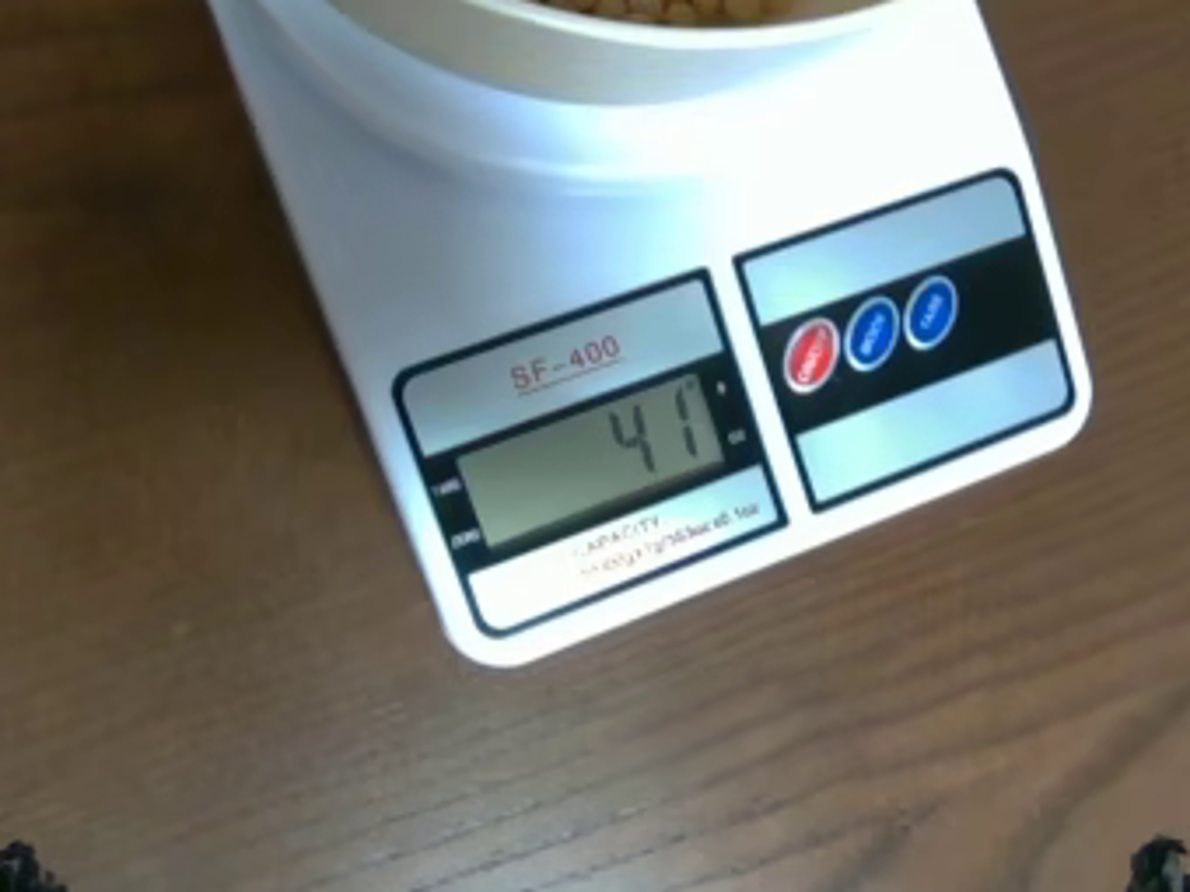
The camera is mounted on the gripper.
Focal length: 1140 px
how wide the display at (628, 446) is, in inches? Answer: 0.8 in
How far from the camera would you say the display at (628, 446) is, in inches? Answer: 8.9 in
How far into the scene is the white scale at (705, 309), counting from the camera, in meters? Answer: 0.228 m
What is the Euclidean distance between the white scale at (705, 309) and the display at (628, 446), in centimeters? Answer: 3.2 cm
